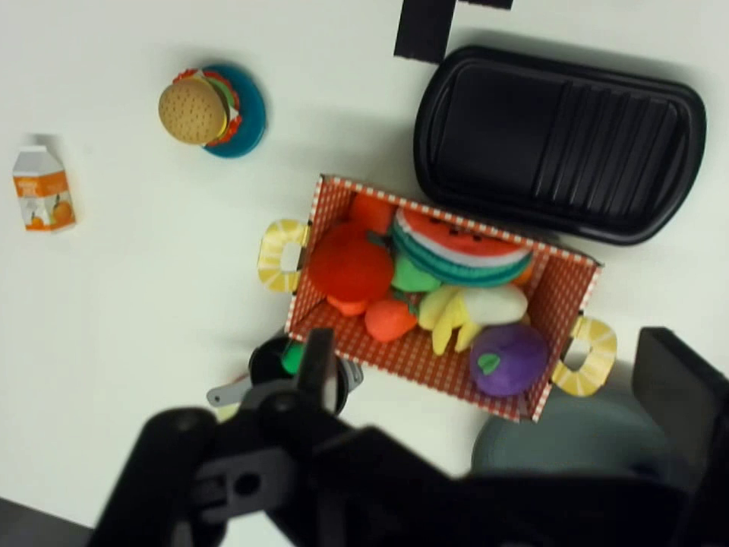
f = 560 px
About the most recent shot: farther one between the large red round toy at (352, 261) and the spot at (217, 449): large red round toy at (352, 261)
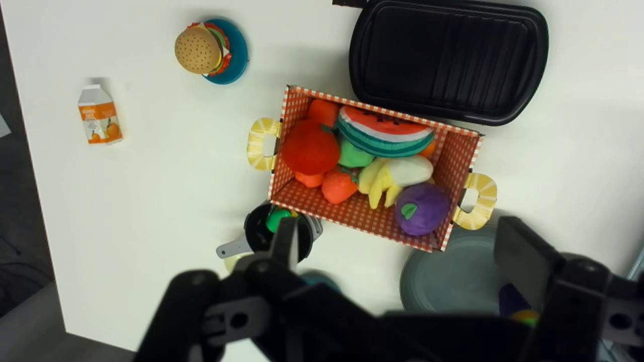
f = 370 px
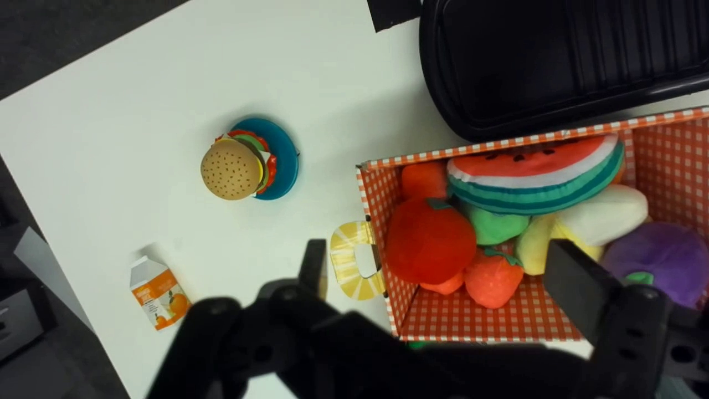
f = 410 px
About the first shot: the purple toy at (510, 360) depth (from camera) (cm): 52
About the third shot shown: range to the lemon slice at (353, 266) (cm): 37
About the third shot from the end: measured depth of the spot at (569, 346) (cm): 53
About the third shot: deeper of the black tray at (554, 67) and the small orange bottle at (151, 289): small orange bottle
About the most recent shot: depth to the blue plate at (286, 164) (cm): 47
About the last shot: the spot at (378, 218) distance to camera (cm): 37
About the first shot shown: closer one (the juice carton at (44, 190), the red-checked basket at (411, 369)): red-checked basket
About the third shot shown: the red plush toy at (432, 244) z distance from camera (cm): 34
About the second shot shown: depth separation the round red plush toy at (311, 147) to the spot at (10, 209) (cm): 153
